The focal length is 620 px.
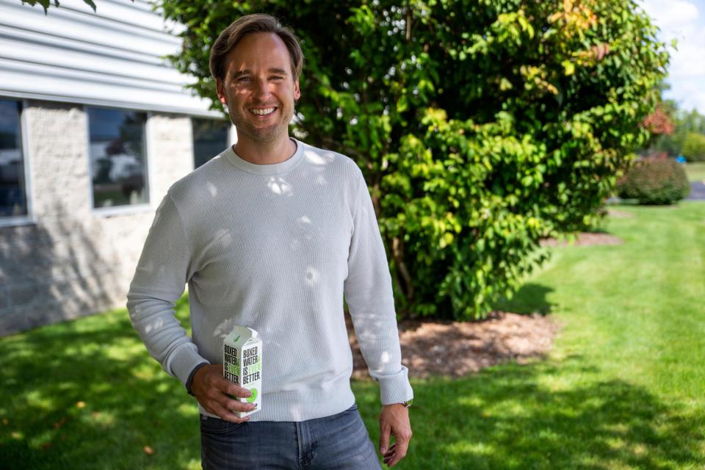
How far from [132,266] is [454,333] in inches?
190

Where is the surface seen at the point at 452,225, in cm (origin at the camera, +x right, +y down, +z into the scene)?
(97, -9, 596)

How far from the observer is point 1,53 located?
684 centimetres

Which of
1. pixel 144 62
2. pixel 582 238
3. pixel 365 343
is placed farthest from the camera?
pixel 582 238

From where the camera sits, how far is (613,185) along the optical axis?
667 centimetres

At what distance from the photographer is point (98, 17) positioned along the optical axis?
7969 millimetres

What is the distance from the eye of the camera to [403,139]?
5.83 m

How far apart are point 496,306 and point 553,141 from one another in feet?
8.58

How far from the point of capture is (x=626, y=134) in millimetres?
6207

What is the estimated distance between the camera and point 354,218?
2178 mm

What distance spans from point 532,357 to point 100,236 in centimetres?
569

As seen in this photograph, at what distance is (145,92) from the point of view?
867cm

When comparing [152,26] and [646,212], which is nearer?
[152,26]

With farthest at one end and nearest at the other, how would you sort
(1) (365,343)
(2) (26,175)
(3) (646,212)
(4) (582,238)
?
(3) (646,212), (4) (582,238), (2) (26,175), (1) (365,343)

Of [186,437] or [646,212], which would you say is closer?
[186,437]

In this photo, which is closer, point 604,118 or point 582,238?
point 604,118

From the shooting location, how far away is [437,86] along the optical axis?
6.29 m

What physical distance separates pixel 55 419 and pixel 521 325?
4.87 metres

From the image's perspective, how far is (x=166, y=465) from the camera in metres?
4.10

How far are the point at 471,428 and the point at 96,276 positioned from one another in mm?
5736

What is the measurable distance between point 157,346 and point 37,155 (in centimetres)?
636

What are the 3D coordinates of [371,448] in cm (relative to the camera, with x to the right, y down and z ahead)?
(6, 74, 213)

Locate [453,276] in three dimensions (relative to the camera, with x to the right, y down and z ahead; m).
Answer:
(1.05, 0.43, 6.43)
